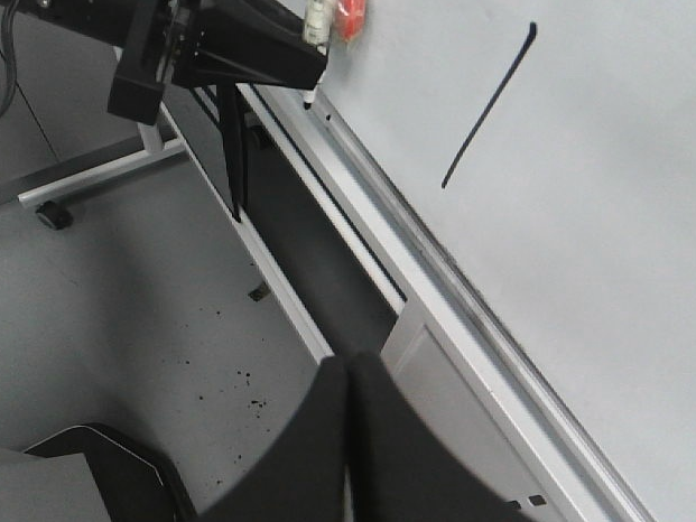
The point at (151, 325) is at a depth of 1140 mm.
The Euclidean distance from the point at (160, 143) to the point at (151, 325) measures 421 mm.
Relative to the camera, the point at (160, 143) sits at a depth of 1264 mm.
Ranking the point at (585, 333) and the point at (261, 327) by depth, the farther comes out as the point at (261, 327).
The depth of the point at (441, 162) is 276 mm.
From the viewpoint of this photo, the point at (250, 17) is 258 mm away.
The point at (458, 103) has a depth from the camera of 244 mm.
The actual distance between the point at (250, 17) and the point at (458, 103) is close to 106 mm.
